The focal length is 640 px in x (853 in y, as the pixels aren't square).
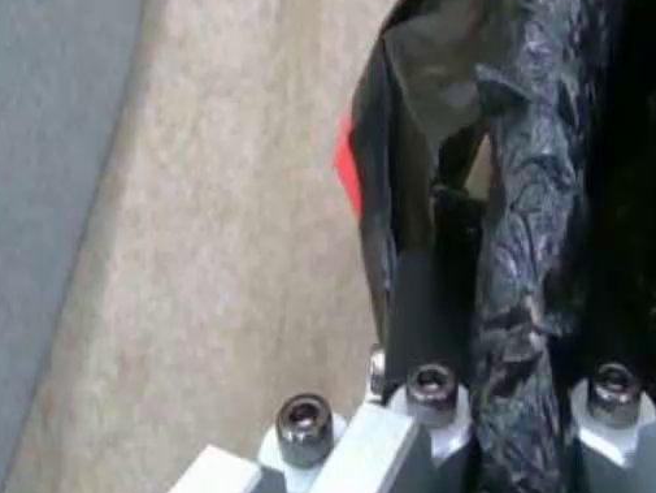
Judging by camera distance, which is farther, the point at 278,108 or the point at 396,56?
the point at 278,108

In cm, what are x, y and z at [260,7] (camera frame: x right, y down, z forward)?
(-5.8, -16.0, 58.0)

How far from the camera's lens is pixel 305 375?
45.9cm

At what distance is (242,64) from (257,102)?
0.04m

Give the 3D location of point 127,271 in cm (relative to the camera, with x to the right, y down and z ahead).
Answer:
(-15.3, 1.4, 52.9)

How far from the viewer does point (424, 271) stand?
11.8 centimetres

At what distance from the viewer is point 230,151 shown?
1.768 feet

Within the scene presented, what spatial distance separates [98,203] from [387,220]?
0.47 meters

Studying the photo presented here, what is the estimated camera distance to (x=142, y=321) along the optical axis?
510mm

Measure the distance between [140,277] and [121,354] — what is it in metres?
0.05

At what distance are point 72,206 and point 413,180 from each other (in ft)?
1.50

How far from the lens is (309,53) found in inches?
21.59

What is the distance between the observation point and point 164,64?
58.8 centimetres

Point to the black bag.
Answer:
[531, 180]

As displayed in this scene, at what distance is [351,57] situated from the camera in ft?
1.76

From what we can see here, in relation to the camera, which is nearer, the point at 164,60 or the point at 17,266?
the point at 17,266

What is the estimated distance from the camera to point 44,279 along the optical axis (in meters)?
0.51

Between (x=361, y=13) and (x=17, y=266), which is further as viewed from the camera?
(x=361, y=13)
